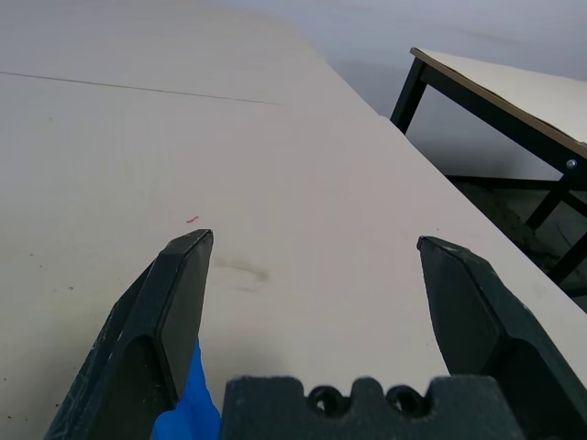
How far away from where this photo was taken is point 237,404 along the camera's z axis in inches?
2.31

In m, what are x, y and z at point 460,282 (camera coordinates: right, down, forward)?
(0.045, 0.017, 0.095)

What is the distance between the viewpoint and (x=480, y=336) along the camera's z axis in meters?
0.084

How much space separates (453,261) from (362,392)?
5.3 cm

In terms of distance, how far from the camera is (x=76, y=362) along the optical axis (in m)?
0.143

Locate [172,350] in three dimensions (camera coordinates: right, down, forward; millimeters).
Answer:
(-26, 29, 80)

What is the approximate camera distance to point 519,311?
3.18 inches

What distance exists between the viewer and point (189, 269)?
3.70 inches

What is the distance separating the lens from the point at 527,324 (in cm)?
7.8

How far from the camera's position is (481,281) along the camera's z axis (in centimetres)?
8.8

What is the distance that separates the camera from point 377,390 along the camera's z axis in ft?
0.200

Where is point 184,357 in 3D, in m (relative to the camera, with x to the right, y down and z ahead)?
(-0.026, 0.035, 0.090)

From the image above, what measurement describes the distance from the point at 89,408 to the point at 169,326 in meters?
0.022

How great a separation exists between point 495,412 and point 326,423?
1.09 inches

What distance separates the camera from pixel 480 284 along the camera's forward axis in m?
0.088
